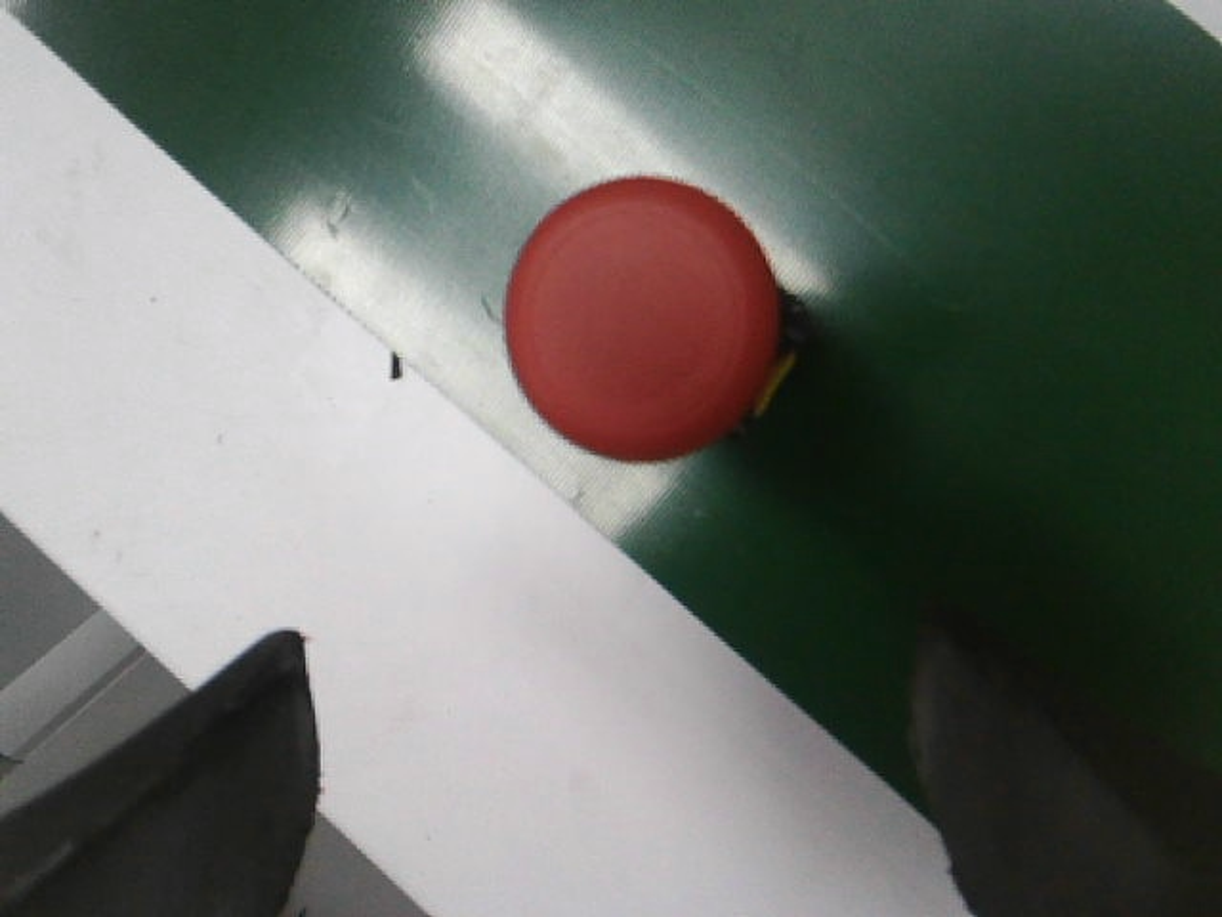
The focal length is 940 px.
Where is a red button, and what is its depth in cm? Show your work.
Pixel: (642, 300)
Edge pixels: (642, 178), (642, 459)
Size in pixels = 459 - 178 = 281 px
True size ≈ 2.7 cm
Distance = focal length · true size / size in pixels = 940 · 2.7 / 281 = 9.0 cm
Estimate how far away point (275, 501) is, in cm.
30.2
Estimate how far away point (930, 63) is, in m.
0.186
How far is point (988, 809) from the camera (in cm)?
9.6
